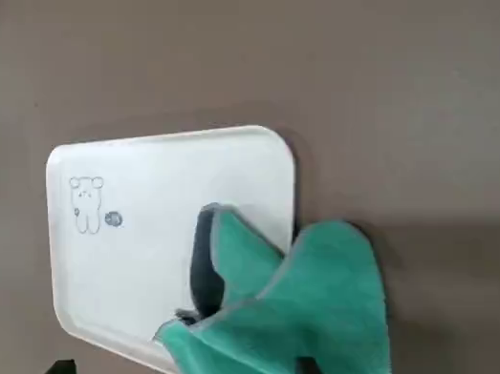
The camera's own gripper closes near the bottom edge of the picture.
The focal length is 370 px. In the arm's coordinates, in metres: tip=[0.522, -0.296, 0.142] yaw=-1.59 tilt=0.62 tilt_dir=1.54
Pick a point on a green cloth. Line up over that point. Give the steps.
Green cloth: pixel (294, 306)
Going straight down, the gripper lands at: (294, 297)
Error right in the picture ≈ 0.001 m
Error up in the picture ≈ -0.006 m
Picture right, in the arm's axes = (cos(yaw), sin(yaw)) = (cos(-1.59), sin(-1.59)) = (-0.019, -1.000)
Picture up, in the arm's axes = (-sin(yaw), cos(yaw)) = (1.000, -0.019)
Move = error right × picture right + error up × picture up = 0.001 × (-0.019, -1.000) + (-0.006) × (1.000, -0.019) = (-0.006, -0.001) m
Target = tip + move = (0.522, -0.296) + (-0.006, -0.001) = (0.516, -0.297) m
Distance to move = √((-0.006)² + (-0.001)²) = 0.006 m
Lined up to begin with (within 0.02 m)? 0.006 < 0.02, so yes
